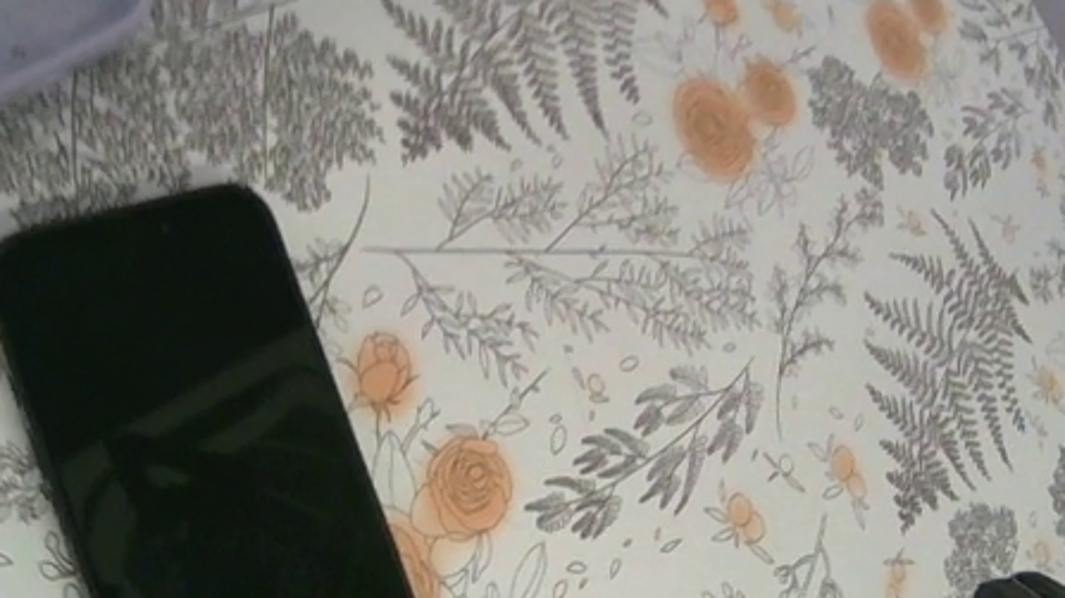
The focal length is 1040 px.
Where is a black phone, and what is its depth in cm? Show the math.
Pixel: (203, 468)
Opposite edges: (78, 560), (361, 458)
Span in the image = sqrt((361 - 78)**2 + (560 - 458)**2) = 301 px
Real span ~ 7.0 cm
Distance from the camera = focal length * real span / span in the image = 1040 * 7.0 / 301 = 24.2 cm
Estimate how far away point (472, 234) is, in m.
0.308
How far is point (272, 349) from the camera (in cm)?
25.6
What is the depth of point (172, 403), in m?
0.239
